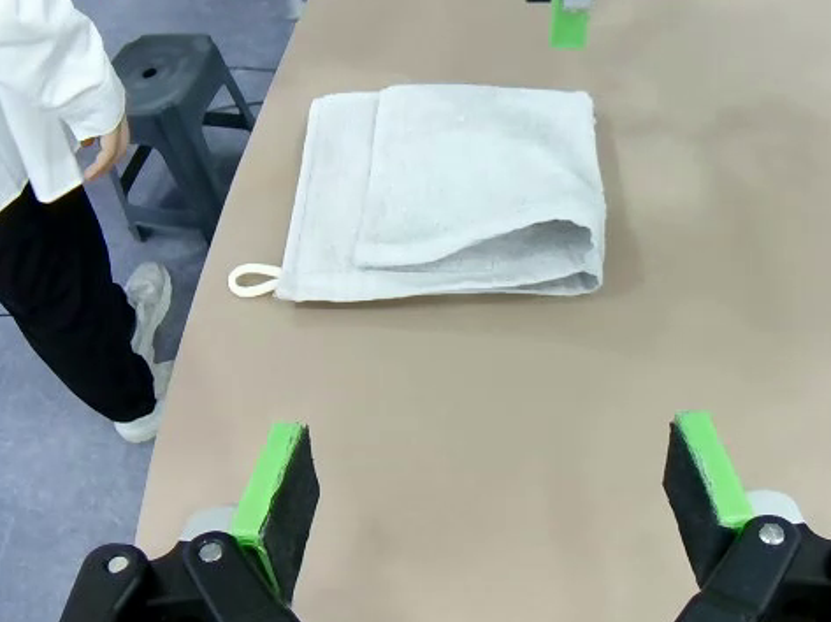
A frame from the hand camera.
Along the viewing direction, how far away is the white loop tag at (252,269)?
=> Around 386 mm
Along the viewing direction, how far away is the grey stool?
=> Around 1178 mm
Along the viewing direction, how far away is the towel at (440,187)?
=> Around 428 mm
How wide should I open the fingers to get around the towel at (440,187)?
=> Around 206 mm
